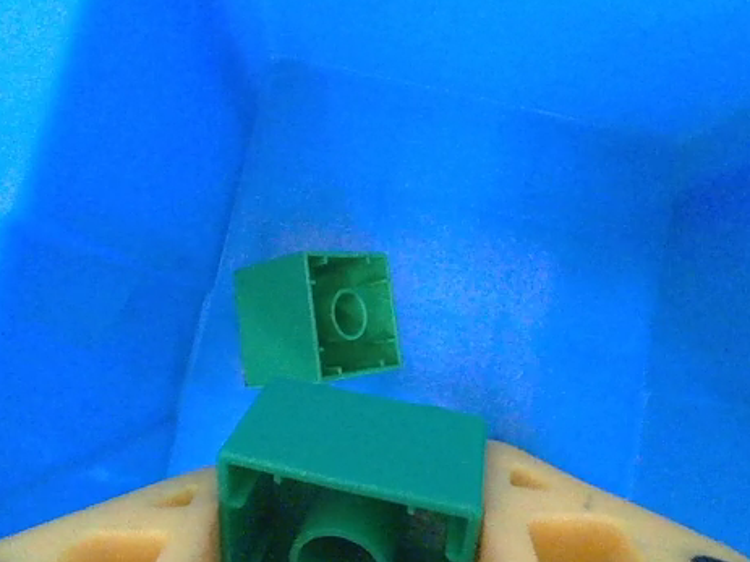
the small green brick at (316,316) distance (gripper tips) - 0.068 m.
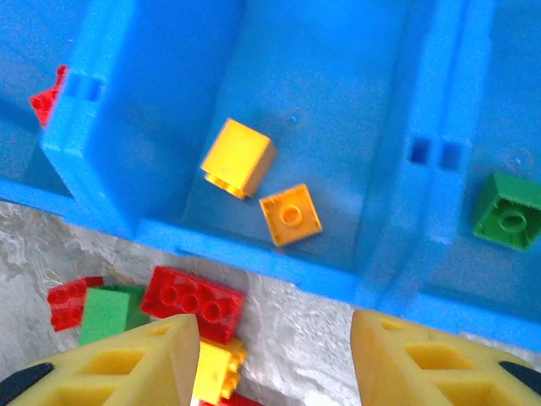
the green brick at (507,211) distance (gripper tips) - 0.168 m.
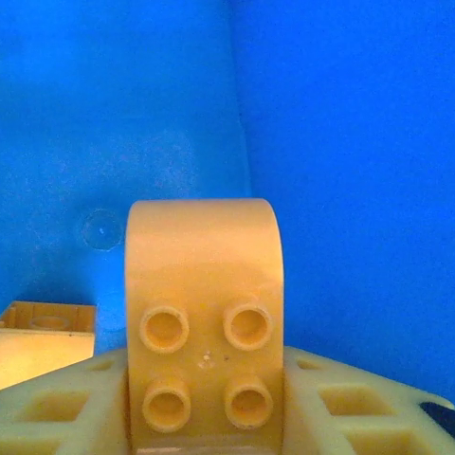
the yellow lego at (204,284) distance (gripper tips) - 0.031 m.
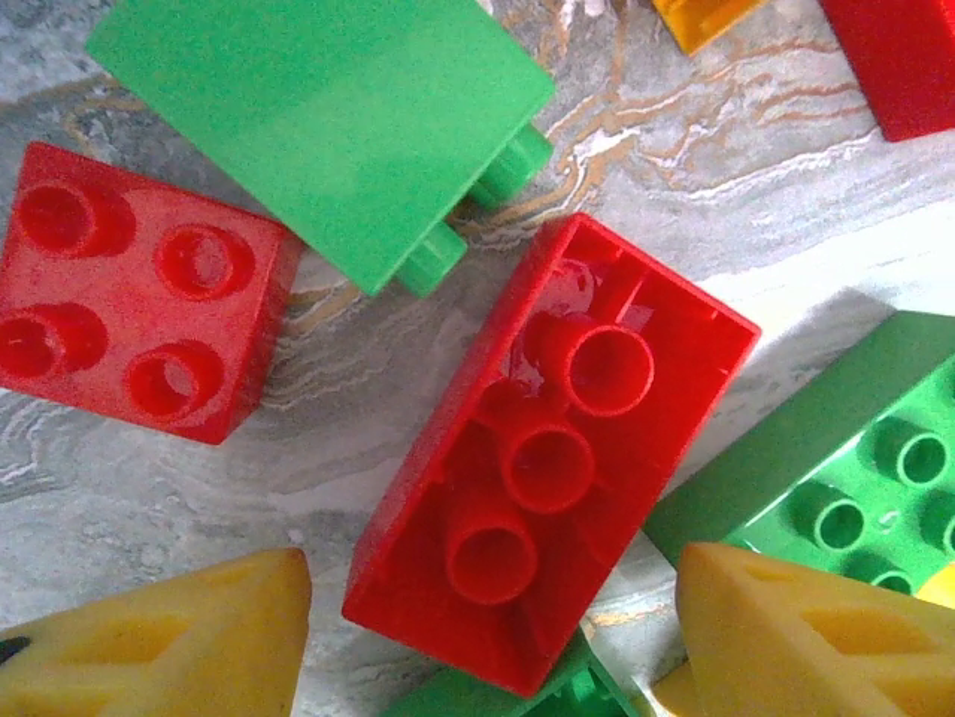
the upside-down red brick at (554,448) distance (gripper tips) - 0.024 m.
